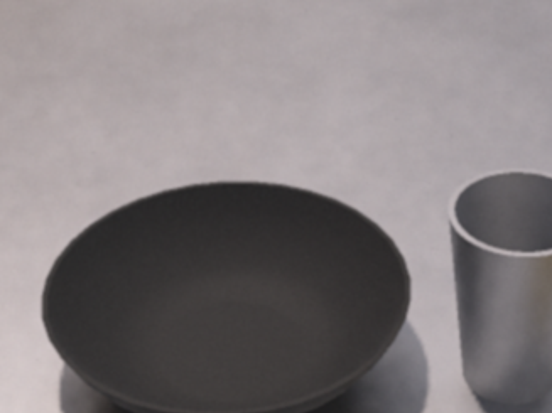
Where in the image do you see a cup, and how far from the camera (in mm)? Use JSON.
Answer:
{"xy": [514, 287], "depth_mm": 774}

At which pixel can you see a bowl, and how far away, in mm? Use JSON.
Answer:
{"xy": [227, 302], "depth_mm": 898}

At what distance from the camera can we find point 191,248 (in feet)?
2.996

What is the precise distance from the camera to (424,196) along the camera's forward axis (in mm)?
978

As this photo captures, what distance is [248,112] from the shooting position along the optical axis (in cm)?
105.8

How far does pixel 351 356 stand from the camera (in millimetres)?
843

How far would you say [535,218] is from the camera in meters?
0.825

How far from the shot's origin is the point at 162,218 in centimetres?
91.1
